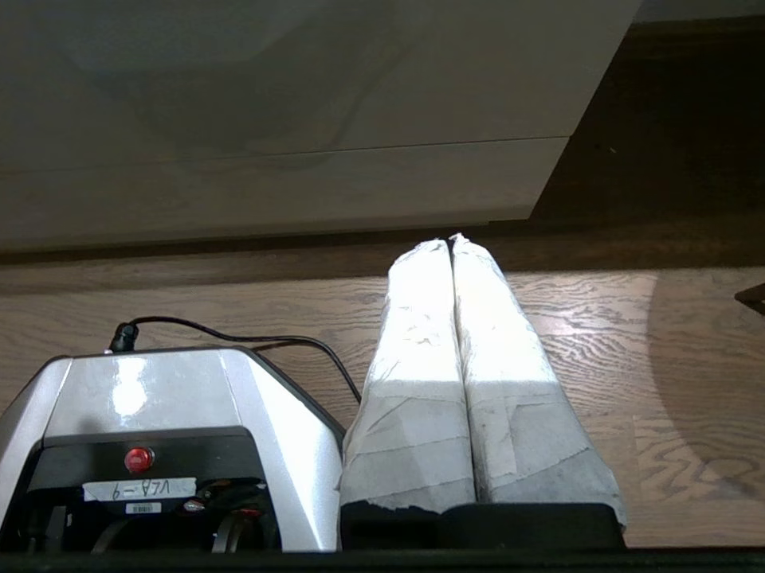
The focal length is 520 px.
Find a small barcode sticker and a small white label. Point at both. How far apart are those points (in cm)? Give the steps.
Small barcode sticker: at (135, 508), depth ≈ 58.8 cm
Small white label: at (163, 488), depth ≈ 59.0 cm
Offset in the image plane ≈ 4.0 cm
Depth offset = 59.0 − 58.8 = 0.2 cm
Distance = √(offset in the image plane² + depth offset²) = √(4.0² + 0.2²) = 4.0 cm
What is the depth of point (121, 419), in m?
0.60
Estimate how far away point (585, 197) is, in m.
0.91
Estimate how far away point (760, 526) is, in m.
0.81
